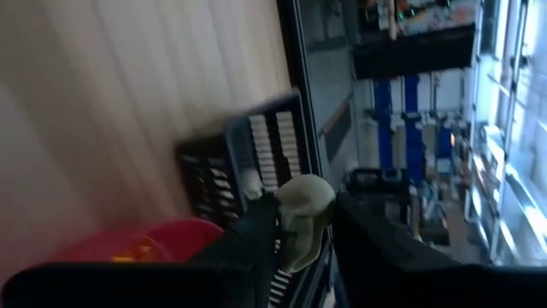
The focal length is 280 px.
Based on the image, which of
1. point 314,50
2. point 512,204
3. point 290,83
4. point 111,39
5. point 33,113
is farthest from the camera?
point 512,204

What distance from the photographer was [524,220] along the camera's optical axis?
3.230 meters

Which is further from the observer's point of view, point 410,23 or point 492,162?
point 492,162

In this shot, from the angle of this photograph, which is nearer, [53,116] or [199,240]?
[53,116]

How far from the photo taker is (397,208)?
3.793 meters

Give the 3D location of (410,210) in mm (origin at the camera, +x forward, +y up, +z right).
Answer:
(3646, -721, 1787)

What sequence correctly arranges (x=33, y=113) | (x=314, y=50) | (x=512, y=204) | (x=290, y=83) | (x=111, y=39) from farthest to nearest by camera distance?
(x=512, y=204), (x=314, y=50), (x=290, y=83), (x=111, y=39), (x=33, y=113)

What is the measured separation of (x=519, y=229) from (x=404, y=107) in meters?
1.976

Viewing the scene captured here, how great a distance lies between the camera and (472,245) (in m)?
3.673

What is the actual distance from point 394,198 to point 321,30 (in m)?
2.401

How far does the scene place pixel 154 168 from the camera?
170 mm

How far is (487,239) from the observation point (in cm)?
361.0

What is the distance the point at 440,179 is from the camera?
383.2 centimetres

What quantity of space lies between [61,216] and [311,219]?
112 millimetres

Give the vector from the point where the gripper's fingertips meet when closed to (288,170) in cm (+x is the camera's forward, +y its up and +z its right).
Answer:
(15.8, 0.4, 0.3)

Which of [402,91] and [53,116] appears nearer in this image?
[53,116]

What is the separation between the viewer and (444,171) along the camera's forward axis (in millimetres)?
3806

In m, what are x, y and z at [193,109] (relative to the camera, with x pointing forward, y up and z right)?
(0.202, 0.034, -0.059)

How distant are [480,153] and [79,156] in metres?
4.436

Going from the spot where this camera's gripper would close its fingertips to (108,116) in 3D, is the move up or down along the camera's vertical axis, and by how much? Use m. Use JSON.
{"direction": "up", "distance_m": 0.039}

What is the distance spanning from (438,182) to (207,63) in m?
4.334

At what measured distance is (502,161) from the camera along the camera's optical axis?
11.292ft

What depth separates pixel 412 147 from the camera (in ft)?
12.939

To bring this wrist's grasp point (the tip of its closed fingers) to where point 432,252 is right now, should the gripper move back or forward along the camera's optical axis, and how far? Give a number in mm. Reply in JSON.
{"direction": "back", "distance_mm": 48}

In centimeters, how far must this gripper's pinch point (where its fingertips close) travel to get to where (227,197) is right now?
7.9

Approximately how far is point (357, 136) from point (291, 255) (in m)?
4.332

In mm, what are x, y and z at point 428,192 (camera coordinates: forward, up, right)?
(3894, -518, 2163)
